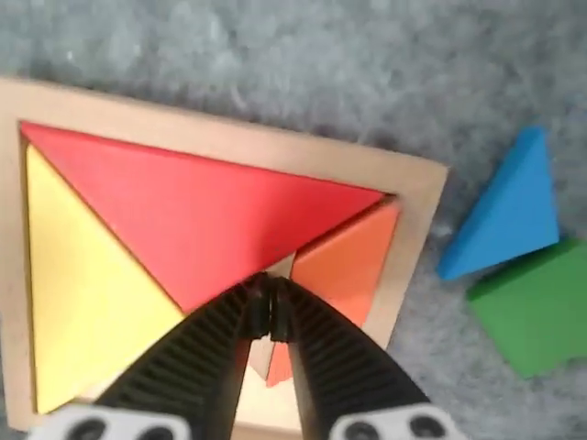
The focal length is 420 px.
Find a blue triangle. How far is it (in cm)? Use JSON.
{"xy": [510, 224], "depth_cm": 11.4}
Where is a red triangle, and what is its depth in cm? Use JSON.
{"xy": [204, 222], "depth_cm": 11.9}
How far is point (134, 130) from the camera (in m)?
0.108
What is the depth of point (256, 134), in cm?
10.7
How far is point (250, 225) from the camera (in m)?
0.118
